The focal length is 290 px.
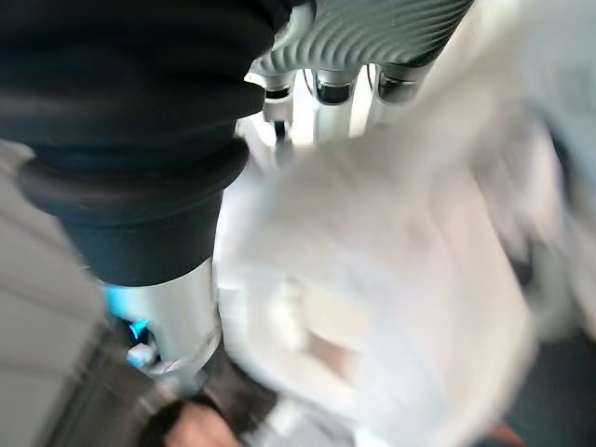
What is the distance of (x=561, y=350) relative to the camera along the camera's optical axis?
0.185m

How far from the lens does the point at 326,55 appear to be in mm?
94

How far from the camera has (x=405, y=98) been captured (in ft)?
0.425

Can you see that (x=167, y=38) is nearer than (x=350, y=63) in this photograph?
Yes

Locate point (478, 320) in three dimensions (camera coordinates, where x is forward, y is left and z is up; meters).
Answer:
(0.136, -0.089, -0.038)

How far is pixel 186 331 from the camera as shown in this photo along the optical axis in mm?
77

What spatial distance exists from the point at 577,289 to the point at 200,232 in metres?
0.208

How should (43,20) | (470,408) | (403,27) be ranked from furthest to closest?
(470,408) > (403,27) > (43,20)

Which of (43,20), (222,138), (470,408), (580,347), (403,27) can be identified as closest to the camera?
(43,20)

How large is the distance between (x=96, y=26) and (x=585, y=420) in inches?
11.64

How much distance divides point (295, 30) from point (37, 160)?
66 mm

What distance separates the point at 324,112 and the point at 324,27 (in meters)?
0.062

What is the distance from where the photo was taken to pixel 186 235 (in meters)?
0.060

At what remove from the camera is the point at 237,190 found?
14.4 cm

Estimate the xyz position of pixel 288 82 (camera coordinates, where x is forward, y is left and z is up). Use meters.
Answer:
(0.128, -0.002, 0.067)

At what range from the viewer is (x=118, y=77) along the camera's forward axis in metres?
0.038

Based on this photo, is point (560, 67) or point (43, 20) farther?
point (560, 67)

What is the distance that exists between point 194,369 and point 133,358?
0.66 inches

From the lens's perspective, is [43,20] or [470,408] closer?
[43,20]

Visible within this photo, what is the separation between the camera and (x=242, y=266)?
136 mm

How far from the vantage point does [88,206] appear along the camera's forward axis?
0.046 meters

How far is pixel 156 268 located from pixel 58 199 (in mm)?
21

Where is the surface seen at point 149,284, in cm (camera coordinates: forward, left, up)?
(6.2, 2.9, -1.0)
